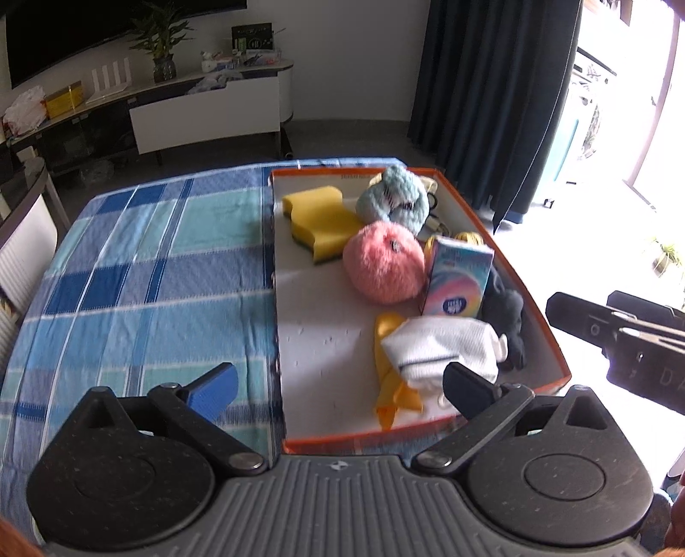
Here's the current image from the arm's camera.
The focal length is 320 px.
Prompt: I'm trying to figure out if the yellow sponge at <321, 221> or the pink fluffy ball at <383, 268> is closer to the camera. Which? Reply in plain English.
Response: The nearer one is the pink fluffy ball.

Prompt: From the camera, how far is the pastel tissue pack at <458, 279>? Give it in mm. Reply in plain English.
Response: 252 mm or so.

Prompt: How far away from the viewer does the dark sock at <510, 317> sit? Give it in mm. Reply in plain English.
Response: The dark sock at <510, 317> sits about 241 mm away.

Prompt: Give the depth of the TV stand at <206, 112> relative to the camera. Give it in mm. Reply in plain English.
Response: Approximately 971 mm.

Prompt: Camera-to-orange-rimmed box at <552, 343> range? Give it in mm. Reply in plain English.
Response: 224 mm, roughly.

